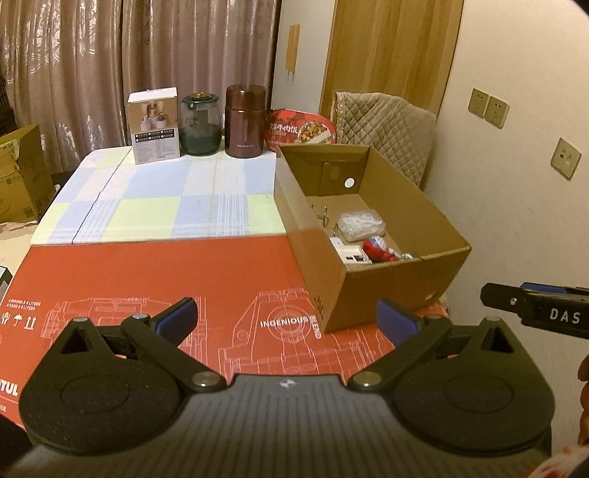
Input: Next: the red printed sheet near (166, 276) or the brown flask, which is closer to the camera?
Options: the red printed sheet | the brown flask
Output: the red printed sheet
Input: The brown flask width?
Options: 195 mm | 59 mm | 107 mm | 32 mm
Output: 107 mm
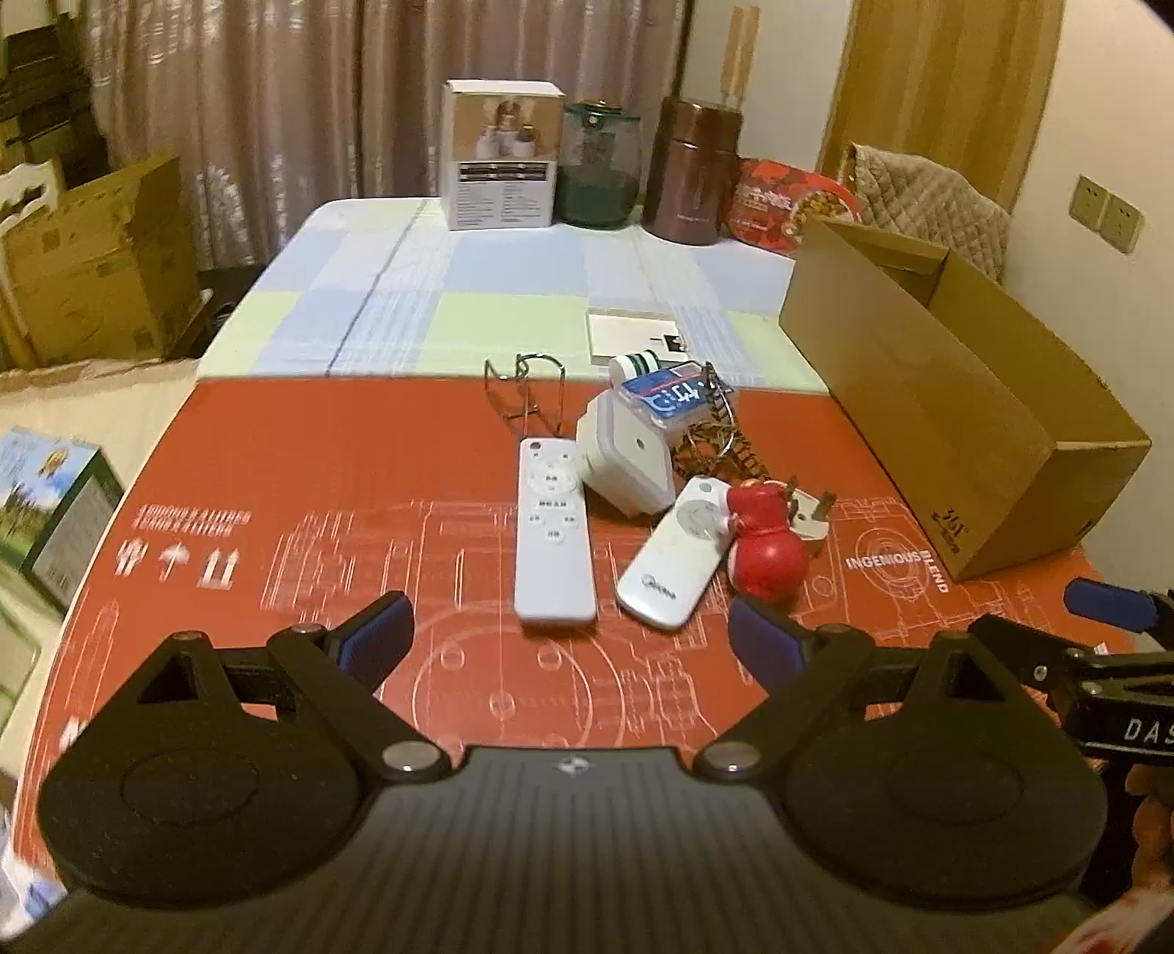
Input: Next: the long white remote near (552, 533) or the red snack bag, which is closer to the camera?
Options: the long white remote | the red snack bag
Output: the long white remote
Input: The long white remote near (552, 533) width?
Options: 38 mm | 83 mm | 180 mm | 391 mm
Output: 38 mm
